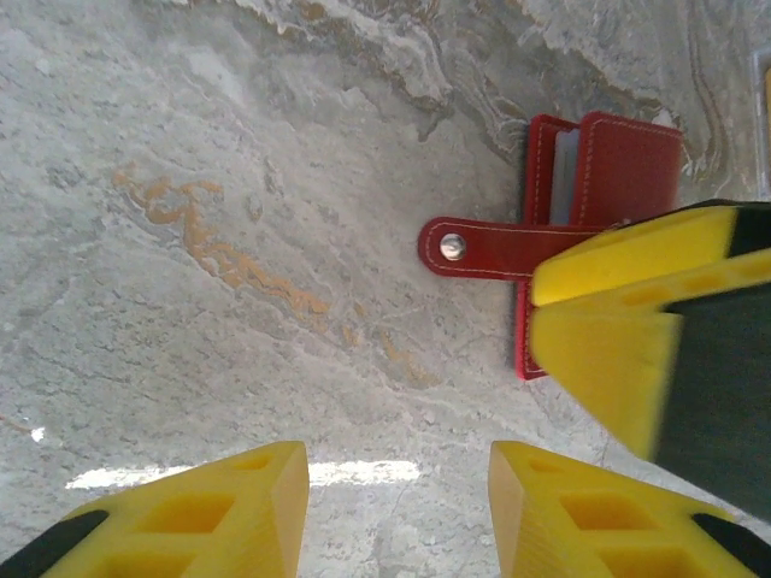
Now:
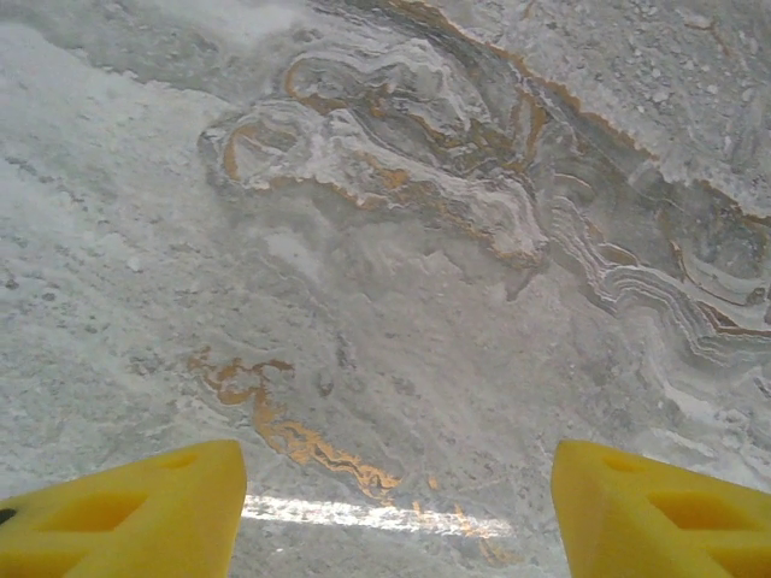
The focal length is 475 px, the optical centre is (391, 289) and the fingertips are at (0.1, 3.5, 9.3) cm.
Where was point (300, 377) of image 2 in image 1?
[229, 200]
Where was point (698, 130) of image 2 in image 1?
[572, 5]
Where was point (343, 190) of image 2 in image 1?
[263, 17]
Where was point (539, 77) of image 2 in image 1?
out of view
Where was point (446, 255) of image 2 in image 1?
[363, 93]
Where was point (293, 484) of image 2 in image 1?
[228, 307]
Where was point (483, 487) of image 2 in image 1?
[405, 314]
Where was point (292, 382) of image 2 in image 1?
[221, 204]
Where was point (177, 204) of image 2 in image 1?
[88, 6]
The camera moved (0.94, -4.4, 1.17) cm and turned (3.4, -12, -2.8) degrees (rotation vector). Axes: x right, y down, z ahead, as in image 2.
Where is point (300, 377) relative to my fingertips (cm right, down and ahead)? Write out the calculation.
In image 1: (229, 200)
Lens distortion: small
Without the rotation = (229, 200) rotated by (-3.4, 12, 2.8) degrees = (339, 227)
Shift in y = 227 - 377 = -150 px
Pixels from centre = 227 - 289 = -62 px
Depth = (focal length × move down - pixels from centre × move ahead) / shift = (475 × (-4.4) - (-62) × 1.17) / (-150) = (-2090 - (-72.54)) / (-150) = -2017.46 / (-150) = 13.4 cm
Right of the camera = (x - centre x) × depth / focal length = (300 - 391) × 13.4 / 475 = -2.6 cm
Down from the camera = (y - centre y) × depth / focal length = (377 - 289) × 13.4 / 475 = 2.5 cm
From the fingertips = (right, down, depth) - fingertips = (-2.6, 2.5, 13.4) - (0.1, 3.5, 9.3) = (-2.7, -1.0, 4.1) cm
Between the fingers? no
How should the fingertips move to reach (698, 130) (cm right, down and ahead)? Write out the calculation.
In image 1: (572, 5)
Lens distortion: small
Without the rotation = (572, 5) rotated by (-3.4, 12, 2.8) degrees = (704, 25)
Shift in y = 25 - 130 = -105 px
Pixels from centre = 25 - 289 = -264 px
Depth = (focal length × move down - pixels from centre × move ahead) / shift = (475 × (-4.4) - (-264) × 1.17) / (-105) = (-2090 - (-308.88)) / (-105) = -1781.12 / (-105) = 17.0 cm
Right of the camera ≈ 11.2 cm
Down from the camera ≈ -5.8 cm
From the fingertips = (right, down, depth) - fingertips = (11.2, -5.8, 17.0) - (0.1, 3.5, 9.3) = (11.1, -9.3, 7.7) cm
Between the fingers? no
